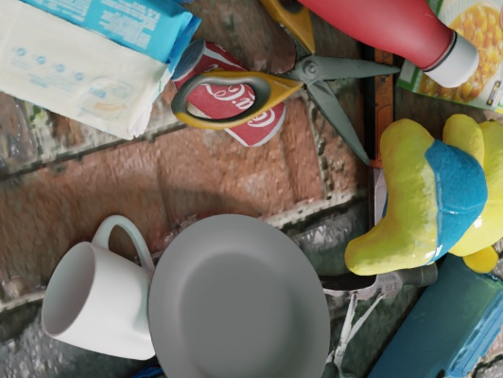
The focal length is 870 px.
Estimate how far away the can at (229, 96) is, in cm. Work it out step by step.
Edges: (180, 57), (273, 136)
True size ≈ 10.3 cm
Apparent size = √((273 - 180)² + (136 - 57)²) = 122 px
Depth = focal length × true size / apparent size = 870 × 10.3 / 122 = 73.5 cm
